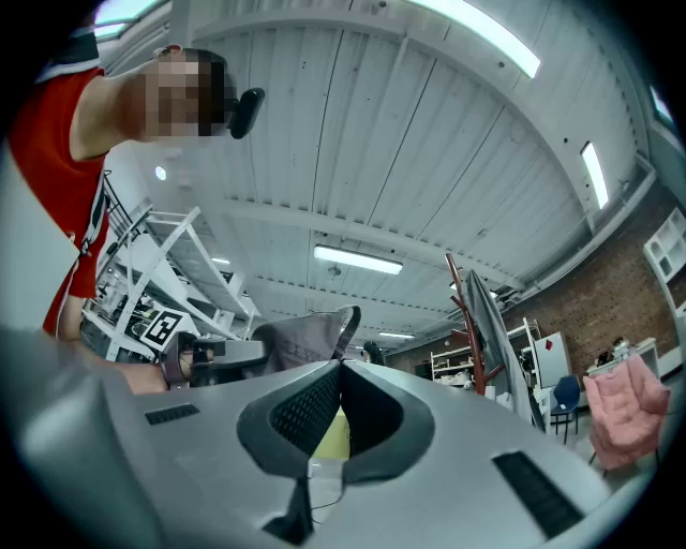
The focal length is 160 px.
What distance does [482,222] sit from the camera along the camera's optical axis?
5.540ft

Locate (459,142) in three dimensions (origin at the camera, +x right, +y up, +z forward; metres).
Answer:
(1.069, 1.220, 1.058)

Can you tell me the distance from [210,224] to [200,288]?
0.952m

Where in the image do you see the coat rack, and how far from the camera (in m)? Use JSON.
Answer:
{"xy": [473, 339], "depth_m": 0.493}

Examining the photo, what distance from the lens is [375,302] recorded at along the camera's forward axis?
3.628 meters

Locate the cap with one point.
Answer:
[306,338]

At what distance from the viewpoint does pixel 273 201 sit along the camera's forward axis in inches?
72.12

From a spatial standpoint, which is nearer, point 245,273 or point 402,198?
point 402,198

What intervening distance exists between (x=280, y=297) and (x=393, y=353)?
13.613 ft

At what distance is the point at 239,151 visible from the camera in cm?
131.2

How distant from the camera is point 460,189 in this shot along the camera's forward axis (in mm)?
1429

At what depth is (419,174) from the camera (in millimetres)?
1402

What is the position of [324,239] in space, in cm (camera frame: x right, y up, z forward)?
(-27.9, 49.2, 229.0)

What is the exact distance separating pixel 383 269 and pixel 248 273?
2.571 metres

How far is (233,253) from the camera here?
240.0cm

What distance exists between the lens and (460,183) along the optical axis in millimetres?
1383

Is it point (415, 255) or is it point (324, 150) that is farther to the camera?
point (415, 255)

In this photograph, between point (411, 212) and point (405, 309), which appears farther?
point (405, 309)

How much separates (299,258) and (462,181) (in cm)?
252.4
